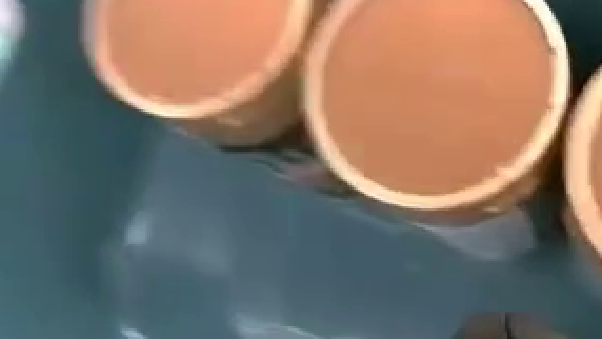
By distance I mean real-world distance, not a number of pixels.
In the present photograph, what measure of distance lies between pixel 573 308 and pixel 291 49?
0.446 feet

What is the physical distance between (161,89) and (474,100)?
77 millimetres

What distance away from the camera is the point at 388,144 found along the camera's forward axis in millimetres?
150

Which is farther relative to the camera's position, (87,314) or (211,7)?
(87,314)

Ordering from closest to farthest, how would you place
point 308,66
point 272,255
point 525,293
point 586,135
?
point 586,135
point 308,66
point 525,293
point 272,255

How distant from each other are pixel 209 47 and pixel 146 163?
135 millimetres

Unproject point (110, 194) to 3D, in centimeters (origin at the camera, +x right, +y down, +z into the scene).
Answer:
(-7.4, 1.1, 29.3)

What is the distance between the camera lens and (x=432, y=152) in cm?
14.5

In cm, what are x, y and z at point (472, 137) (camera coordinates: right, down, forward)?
(3.6, -0.7, 14.2)

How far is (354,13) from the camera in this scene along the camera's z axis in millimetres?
160

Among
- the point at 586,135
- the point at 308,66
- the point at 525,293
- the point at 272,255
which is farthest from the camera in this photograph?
the point at 272,255

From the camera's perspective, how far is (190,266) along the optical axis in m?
0.28

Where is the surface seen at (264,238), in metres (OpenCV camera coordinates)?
(-0.013, 0.027, 0.275)

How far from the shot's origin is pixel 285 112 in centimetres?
17.6

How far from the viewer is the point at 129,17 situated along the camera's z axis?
0.607 feet

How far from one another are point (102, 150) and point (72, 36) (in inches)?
1.85

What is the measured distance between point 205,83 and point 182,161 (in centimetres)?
12.8

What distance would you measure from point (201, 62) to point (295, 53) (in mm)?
24

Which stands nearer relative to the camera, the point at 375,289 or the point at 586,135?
the point at 586,135

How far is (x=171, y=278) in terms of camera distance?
11.22 inches

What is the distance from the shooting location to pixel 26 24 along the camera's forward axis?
24.5cm

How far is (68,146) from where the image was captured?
0.27 meters

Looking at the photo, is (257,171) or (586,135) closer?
(586,135)
